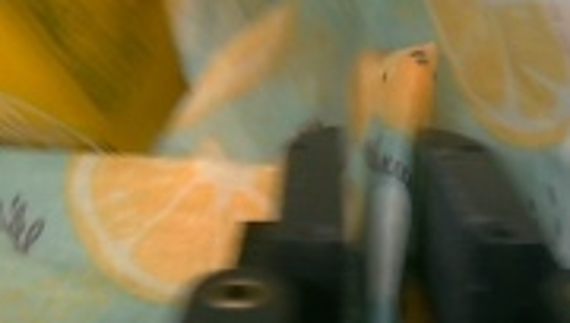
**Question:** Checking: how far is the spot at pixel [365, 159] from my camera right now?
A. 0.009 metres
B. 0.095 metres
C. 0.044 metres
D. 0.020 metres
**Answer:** B

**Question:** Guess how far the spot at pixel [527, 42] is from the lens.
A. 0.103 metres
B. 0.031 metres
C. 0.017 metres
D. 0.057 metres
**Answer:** A

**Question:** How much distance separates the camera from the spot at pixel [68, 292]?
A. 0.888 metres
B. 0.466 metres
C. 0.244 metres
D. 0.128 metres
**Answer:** D

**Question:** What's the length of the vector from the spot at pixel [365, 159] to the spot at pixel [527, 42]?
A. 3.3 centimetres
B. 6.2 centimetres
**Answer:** A

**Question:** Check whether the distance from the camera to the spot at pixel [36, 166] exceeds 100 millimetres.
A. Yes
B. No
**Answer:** A

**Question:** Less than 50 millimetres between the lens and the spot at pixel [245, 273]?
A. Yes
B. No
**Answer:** B

